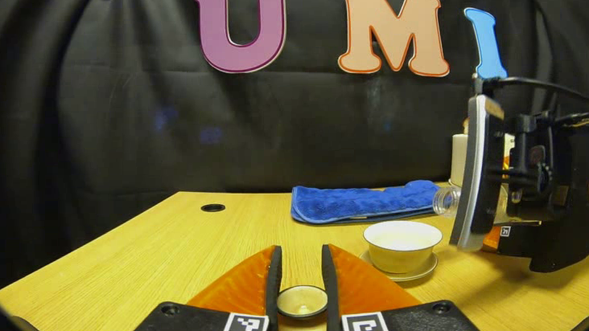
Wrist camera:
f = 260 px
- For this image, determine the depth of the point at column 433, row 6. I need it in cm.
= 53
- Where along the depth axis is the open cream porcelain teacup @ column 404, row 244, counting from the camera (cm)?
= 23
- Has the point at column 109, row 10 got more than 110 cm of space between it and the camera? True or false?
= False
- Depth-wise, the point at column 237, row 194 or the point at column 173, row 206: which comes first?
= point at column 173, row 206
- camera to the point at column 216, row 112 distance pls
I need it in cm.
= 60
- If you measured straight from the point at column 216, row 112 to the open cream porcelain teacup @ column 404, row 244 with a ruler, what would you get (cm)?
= 54
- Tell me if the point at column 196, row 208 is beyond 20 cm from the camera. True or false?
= True
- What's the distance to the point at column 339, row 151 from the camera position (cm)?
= 63
